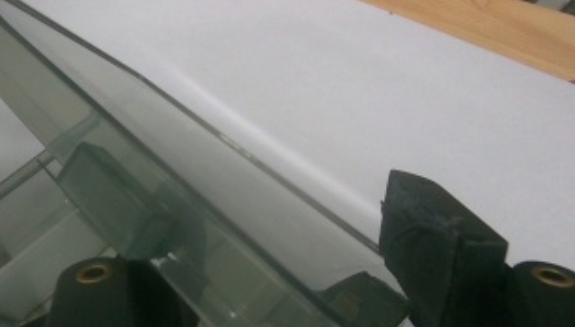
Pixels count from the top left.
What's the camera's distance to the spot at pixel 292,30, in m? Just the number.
0.326
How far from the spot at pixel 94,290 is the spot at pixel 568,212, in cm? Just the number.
24.2
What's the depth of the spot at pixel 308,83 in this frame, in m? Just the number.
0.292
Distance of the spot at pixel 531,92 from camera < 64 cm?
Yes.
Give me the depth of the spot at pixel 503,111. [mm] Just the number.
266
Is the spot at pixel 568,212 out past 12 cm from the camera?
Yes.
